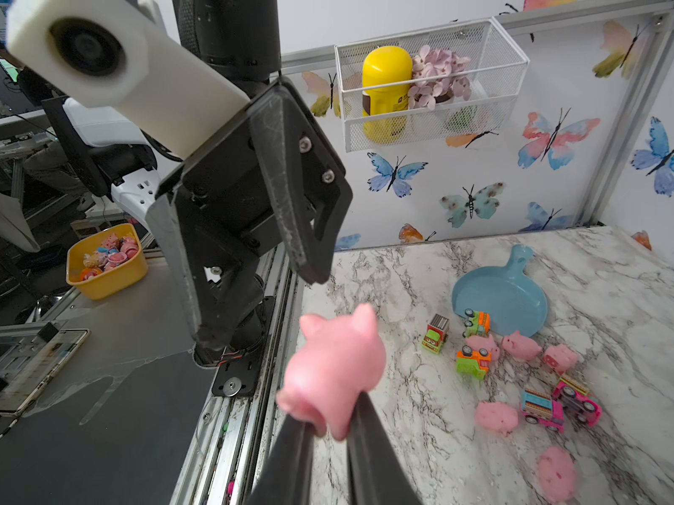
1. Between the spot at pixel (132, 196) and the spot at pixel (306, 270), which is further from where the shot was taken?
the spot at pixel (132, 196)
2. Check which of the spot at pixel (280, 178) and the spot at pixel (462, 338) is farther from the camera.
the spot at pixel (462, 338)
3. Measure the spot at pixel (20, 37) to the spot at pixel (306, 270), straight line. No need to be exact. Write numbers in words.
four inches
4. What is the distance between the camera and the spot at pixel (20, 37)? No need to be exact. Write numbers in words.
three inches
5. For this image, determine the depth of the spot at pixel (346, 209). No need to be exact. Write numbers in words.
five inches
6. How far back from the lens is the spot at pixel (204, 291)? No need to be exact. Write numbers in words.
four inches
7. For the log: distance between the spot at pixel (346, 209) and the spot at pixel (462, 338)? No need to be exact. Write numbers in words.
seventeen inches
